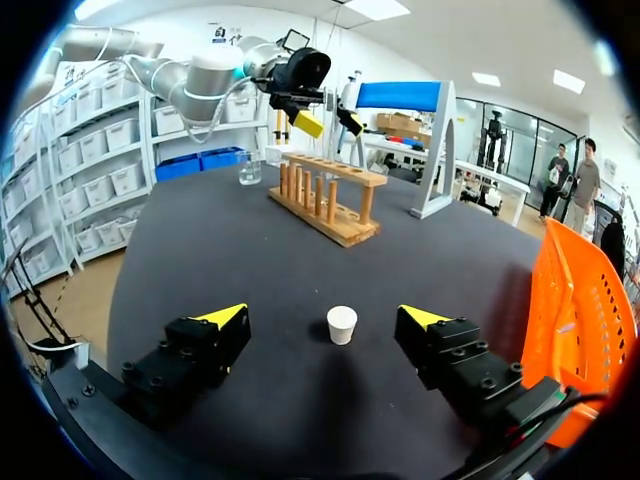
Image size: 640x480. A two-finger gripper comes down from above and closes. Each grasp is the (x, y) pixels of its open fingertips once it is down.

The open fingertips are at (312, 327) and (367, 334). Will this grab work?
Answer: Yes

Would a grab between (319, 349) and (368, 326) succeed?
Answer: Yes

